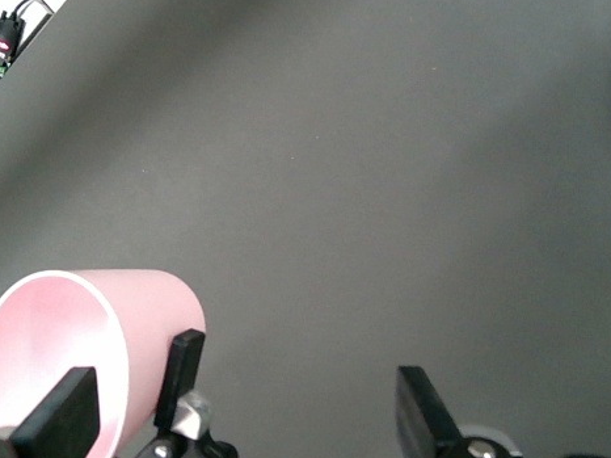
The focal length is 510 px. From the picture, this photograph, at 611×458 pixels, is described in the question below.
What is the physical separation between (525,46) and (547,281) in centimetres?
28.9

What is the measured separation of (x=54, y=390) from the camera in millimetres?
132

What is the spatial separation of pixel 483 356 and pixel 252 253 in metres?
0.333

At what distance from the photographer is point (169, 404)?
29.0 cm

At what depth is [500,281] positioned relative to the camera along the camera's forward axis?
66.5 cm

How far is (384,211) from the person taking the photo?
66.4cm

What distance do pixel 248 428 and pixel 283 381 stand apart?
0.320 ft

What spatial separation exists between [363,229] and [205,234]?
0.218 metres

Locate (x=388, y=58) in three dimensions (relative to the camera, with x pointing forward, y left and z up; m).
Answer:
(0.623, -0.102, 0.210)

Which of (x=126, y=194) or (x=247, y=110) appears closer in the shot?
(x=247, y=110)

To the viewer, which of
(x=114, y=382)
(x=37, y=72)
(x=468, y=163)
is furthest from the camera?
(x=37, y=72)

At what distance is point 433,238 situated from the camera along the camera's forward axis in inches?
26.13

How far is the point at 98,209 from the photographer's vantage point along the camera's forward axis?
2.344 ft

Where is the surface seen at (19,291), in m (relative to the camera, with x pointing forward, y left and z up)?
(0.270, 0.158, -0.035)

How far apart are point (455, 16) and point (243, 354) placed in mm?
527

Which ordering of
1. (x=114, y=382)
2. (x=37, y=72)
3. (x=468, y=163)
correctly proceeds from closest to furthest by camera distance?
(x=114, y=382), (x=468, y=163), (x=37, y=72)

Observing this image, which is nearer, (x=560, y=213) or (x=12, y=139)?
(x=560, y=213)

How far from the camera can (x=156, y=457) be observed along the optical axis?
11.83 inches

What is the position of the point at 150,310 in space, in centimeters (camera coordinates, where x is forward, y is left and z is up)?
(27.8, 8.6, -4.5)

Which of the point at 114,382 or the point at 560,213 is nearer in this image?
the point at 114,382

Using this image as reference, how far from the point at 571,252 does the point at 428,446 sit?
0.605 metres

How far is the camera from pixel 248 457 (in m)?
0.770

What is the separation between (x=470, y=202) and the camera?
0.649 meters
